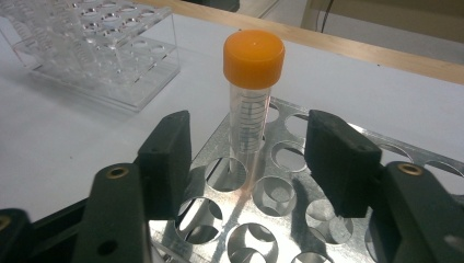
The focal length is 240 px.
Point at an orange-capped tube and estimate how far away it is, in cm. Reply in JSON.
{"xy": [253, 47], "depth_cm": 7.8}
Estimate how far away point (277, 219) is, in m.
0.094
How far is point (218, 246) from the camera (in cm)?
8.8
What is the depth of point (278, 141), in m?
0.121
